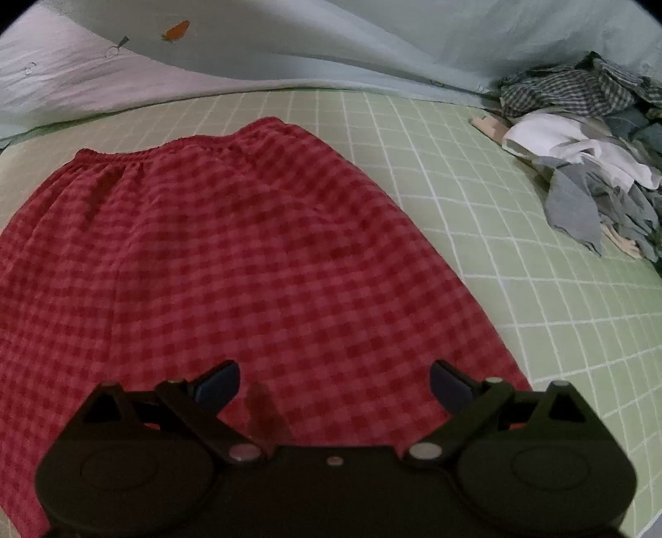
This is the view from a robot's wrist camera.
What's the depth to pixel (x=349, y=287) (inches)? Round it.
Approx. 8 in

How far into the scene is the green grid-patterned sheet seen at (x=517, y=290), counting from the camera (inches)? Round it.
Approx. 9 in

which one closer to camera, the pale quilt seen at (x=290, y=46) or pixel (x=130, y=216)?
Pixel (x=130, y=216)

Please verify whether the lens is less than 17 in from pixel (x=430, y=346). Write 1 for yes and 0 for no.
1

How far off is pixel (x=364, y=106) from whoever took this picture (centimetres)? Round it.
Approx. 39 cm

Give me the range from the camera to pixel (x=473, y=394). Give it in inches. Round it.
Approx. 3 in

